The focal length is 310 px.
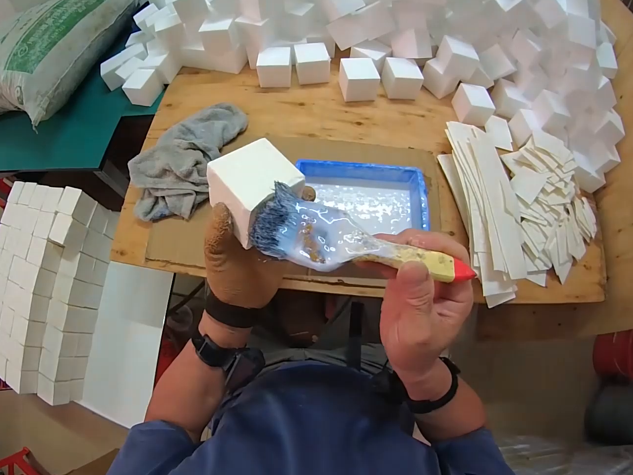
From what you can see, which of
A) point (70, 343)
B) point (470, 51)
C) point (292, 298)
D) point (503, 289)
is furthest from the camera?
point (292, 298)

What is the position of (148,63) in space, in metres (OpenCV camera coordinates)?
(-0.373, -0.403, 0.534)

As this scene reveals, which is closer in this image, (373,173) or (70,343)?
(373,173)

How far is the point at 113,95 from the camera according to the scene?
22.83 inches

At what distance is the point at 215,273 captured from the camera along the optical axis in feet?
1.035

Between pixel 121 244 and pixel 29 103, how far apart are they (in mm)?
443

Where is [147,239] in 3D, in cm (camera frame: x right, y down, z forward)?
(-29.5, 0.4, 47.4)

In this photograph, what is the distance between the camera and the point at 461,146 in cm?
48.9

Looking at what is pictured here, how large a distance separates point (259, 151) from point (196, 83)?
460 millimetres

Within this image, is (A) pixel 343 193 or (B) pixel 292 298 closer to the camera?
(A) pixel 343 193

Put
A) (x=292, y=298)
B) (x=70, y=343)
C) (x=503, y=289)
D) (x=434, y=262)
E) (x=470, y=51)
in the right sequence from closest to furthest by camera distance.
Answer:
(x=434, y=262)
(x=503, y=289)
(x=470, y=51)
(x=70, y=343)
(x=292, y=298)

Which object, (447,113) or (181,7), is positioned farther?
(447,113)

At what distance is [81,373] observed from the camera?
0.585 m

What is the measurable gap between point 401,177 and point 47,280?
81.9 centimetres

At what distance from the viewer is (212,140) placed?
1.625ft

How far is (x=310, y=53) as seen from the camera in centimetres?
53.8

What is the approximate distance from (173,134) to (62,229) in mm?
379

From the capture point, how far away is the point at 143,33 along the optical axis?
0.562 metres

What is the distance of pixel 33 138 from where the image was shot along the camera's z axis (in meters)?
0.517

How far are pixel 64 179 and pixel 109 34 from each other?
1.707 ft

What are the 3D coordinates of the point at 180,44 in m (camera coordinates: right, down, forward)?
(-0.294, -0.439, 0.534)

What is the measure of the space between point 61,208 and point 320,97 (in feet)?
2.145

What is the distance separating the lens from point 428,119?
570mm
